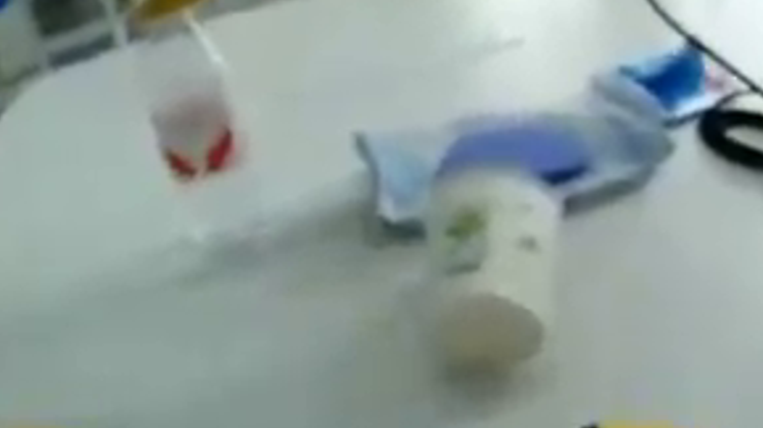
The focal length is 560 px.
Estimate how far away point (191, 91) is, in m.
0.314
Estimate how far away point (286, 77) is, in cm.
67.2
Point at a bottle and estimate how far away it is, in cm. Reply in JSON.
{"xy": [180, 70], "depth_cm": 31.0}
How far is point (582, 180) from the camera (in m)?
0.356
